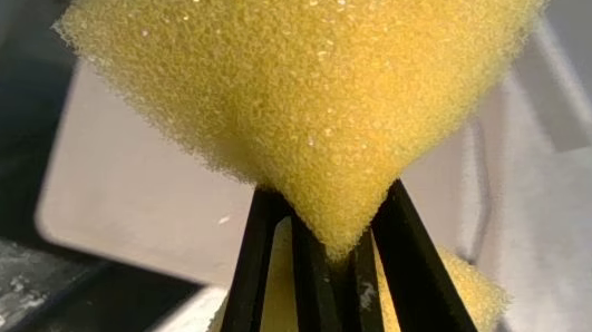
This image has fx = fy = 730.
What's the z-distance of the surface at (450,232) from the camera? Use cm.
Estimated at 58.7 cm.

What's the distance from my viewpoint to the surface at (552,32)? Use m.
0.679 m, roughly.

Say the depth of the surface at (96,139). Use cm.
About 42.8 cm.

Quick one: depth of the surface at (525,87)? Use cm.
The depth is 69.4 cm.

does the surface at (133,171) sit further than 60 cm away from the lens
No.

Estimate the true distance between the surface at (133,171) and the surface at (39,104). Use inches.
Close to 9.6 in.

